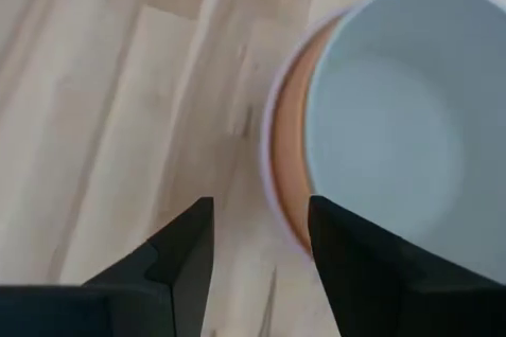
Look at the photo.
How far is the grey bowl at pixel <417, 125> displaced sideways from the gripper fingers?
12.6 cm to the right
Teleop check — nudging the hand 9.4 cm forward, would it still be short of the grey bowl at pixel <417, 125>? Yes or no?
Yes
